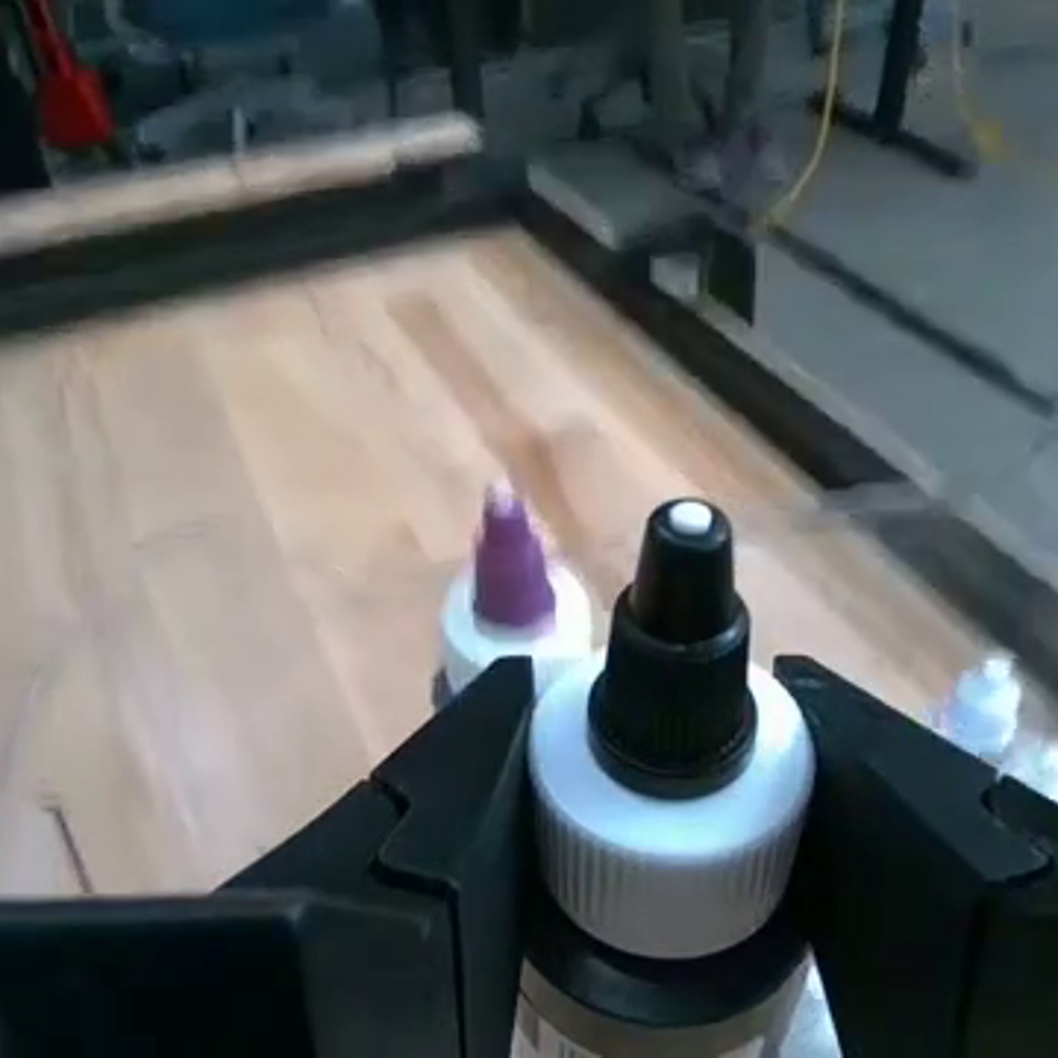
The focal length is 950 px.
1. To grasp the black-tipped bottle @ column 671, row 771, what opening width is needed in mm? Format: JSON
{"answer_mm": 12}
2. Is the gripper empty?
No, there is something between its jaws.
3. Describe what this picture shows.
A black gripper holds a bottle with a white collar and black nozzle above a wooden surface, with other bottles nearby and a cluttered room behind.
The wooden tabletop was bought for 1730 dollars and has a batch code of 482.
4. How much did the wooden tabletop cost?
1730 dollars
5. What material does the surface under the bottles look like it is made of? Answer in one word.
Wood
